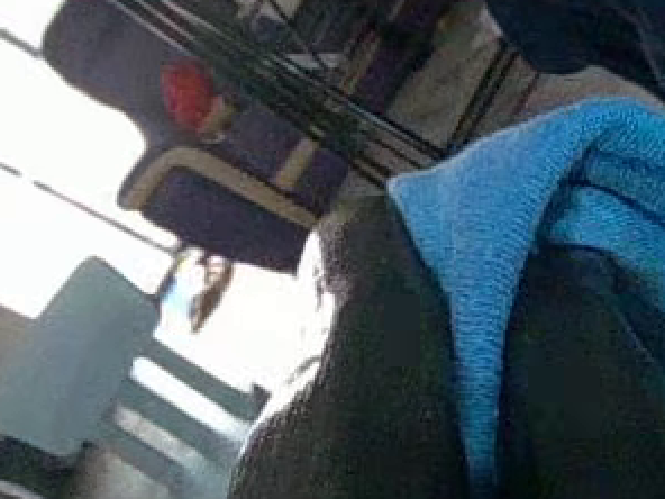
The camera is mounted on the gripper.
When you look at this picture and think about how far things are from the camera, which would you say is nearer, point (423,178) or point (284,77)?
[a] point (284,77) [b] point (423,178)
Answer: [b] point (423,178)
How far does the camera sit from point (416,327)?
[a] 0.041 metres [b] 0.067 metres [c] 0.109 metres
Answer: [b] 0.067 metres
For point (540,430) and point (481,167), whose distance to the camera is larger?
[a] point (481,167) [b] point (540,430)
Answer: [a] point (481,167)
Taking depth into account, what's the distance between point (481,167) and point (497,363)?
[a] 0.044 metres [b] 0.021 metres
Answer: [b] 0.021 metres
